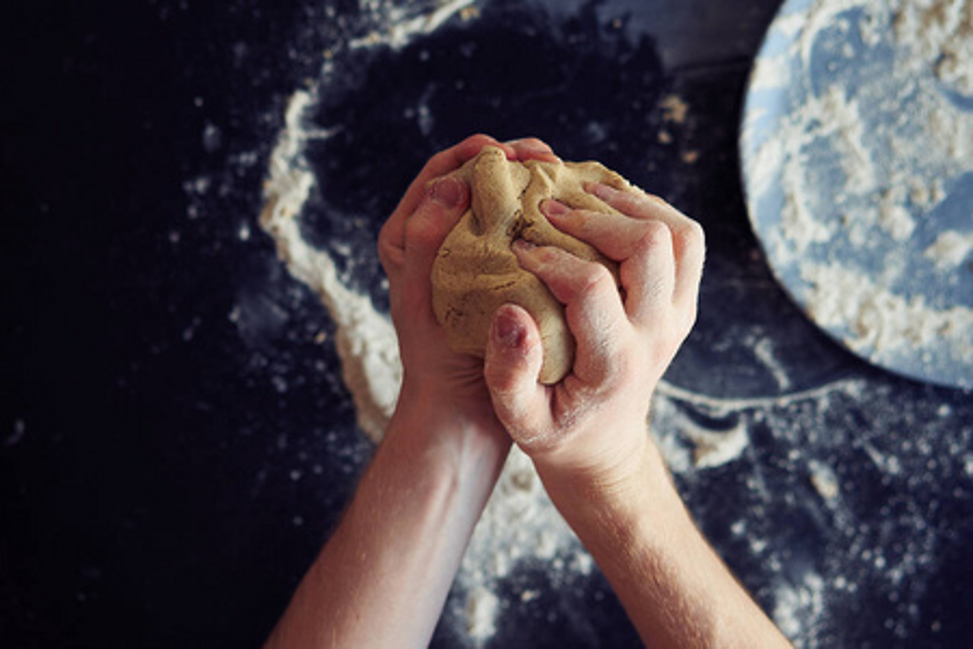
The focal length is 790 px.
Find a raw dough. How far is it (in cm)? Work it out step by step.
Position in the image: (494, 260)
Edges: (478, 355), (541, 163)
Apparent size = sqrt((541 - 478)^2 + (355 - 163)^2) = 202 px
Real size ≈ 11.0 cm
Depth = focal length * real size / apparent size = 790 * 11.0 / 202 = 43.0 cm
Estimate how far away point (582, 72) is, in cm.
62.4
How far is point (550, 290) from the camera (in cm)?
39.9
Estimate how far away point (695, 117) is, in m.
0.623
